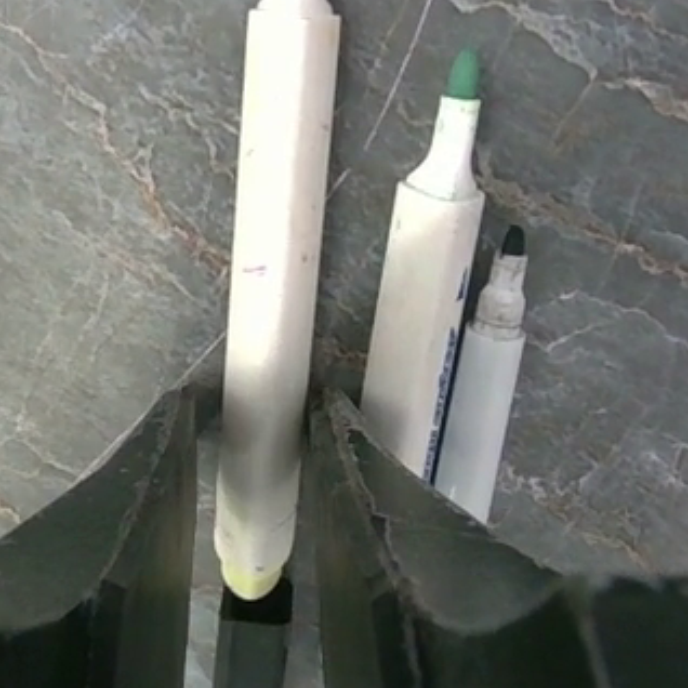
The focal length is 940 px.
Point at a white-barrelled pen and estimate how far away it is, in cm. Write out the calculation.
Pixel: (290, 40)
Edges: (236, 218), (320, 225)
Apparent span = sqrt((320 - 236)^2 + (225 - 218)^2) = 84 px
Actual span ≈ 1.2 cm
Depth = focal length * actual span / apparent span = 940 * 1.2 / 84 = 13.4 cm
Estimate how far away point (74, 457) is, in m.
0.158
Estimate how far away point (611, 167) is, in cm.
13.7
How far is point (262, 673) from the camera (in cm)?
15.6
